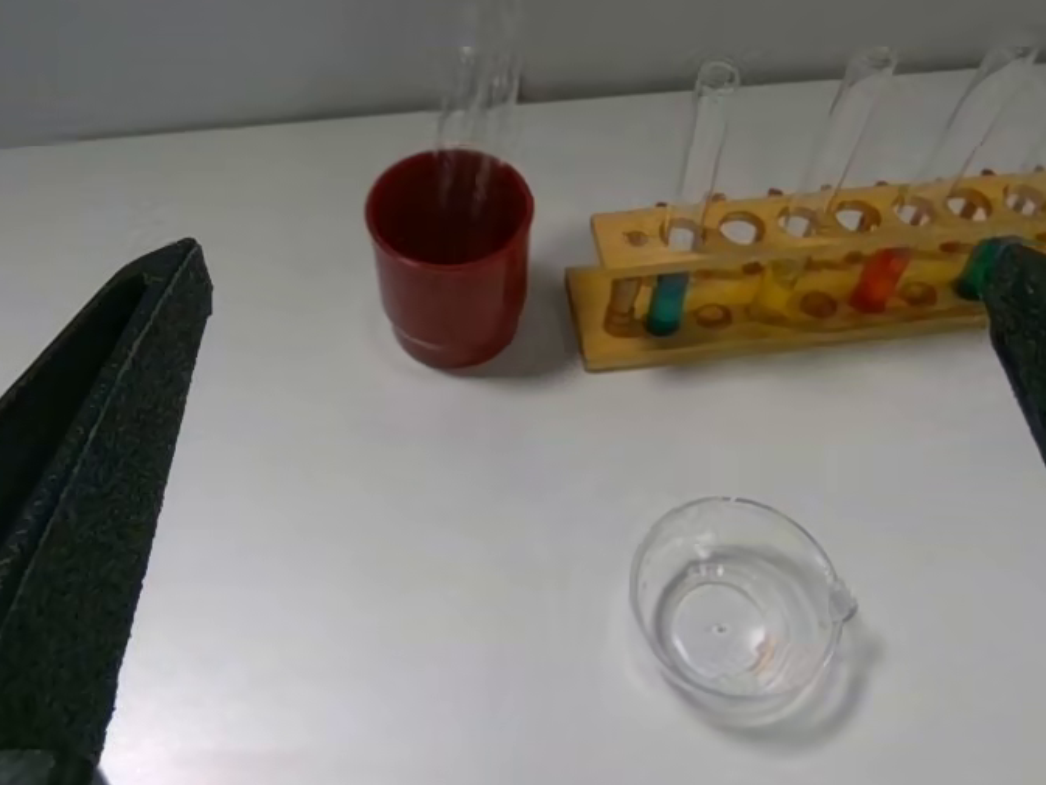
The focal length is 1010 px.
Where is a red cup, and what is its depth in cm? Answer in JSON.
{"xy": [453, 235], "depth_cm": 53.4}
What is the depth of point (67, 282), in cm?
56.0
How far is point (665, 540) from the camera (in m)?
0.466
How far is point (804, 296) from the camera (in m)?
0.544
